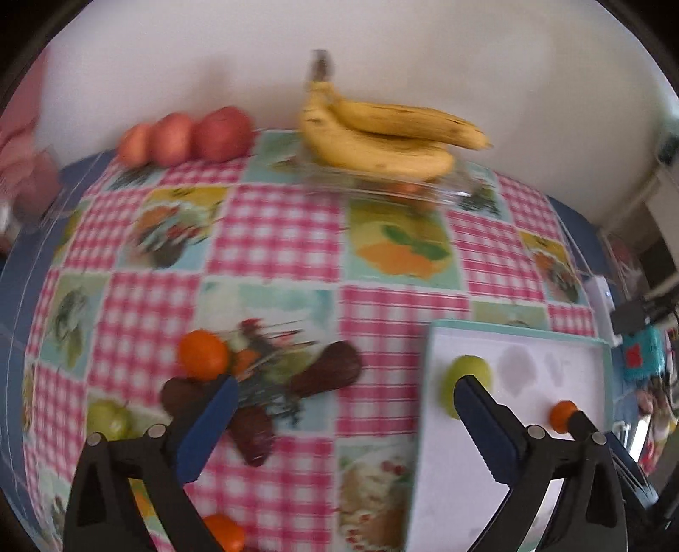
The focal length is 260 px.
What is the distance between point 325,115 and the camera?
19.6cm

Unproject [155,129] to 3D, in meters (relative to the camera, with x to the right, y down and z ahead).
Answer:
(-0.245, -0.221, 0.218)

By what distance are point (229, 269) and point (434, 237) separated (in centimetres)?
20.5

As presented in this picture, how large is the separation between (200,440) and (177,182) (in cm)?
31.1

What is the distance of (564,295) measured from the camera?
0.826 feet

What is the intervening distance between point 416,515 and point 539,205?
467mm

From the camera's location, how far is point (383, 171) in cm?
21.3

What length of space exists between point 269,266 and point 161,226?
0.456 feet

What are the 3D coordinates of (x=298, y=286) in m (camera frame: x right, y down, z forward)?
(-0.037, -0.010, 0.215)

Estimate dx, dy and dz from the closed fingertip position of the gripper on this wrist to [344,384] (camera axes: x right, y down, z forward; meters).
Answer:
(0.001, 0.024, 0.042)

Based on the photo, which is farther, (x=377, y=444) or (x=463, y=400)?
(x=377, y=444)

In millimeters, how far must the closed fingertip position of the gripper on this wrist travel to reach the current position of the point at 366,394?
74

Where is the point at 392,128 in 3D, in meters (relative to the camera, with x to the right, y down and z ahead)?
(0.050, -0.172, 0.220)

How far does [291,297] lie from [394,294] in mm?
86

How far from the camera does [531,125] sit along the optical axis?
25.5 centimetres

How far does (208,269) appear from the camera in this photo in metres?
0.210

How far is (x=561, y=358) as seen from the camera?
218mm

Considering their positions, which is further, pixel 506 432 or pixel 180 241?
pixel 180 241

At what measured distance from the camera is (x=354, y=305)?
0.215 m

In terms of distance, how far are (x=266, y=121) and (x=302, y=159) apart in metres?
0.178

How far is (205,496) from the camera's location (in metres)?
0.138

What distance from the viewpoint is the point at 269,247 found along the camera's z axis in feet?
0.739

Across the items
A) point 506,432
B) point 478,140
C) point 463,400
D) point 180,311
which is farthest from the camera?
point 478,140

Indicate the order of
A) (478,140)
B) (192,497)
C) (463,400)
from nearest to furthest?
(463,400)
(192,497)
(478,140)

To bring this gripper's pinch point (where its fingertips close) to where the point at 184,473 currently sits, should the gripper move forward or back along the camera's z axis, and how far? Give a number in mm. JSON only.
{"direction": "back", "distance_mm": 75}

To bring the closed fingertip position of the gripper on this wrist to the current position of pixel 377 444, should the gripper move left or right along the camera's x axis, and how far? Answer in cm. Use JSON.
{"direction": "right", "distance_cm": 2.6}

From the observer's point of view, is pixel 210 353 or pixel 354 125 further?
pixel 354 125
